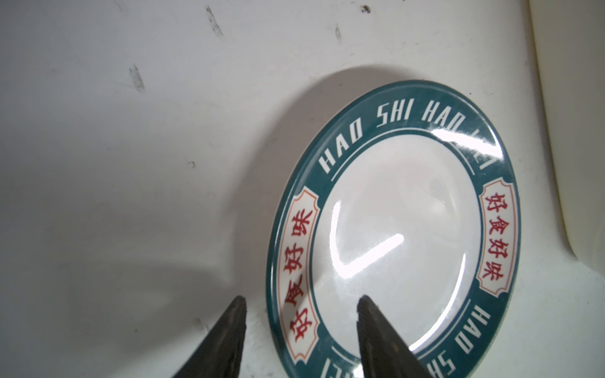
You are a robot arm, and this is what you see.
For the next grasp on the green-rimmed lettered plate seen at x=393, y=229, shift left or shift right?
right
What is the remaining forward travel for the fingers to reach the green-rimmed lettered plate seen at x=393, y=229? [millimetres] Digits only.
46
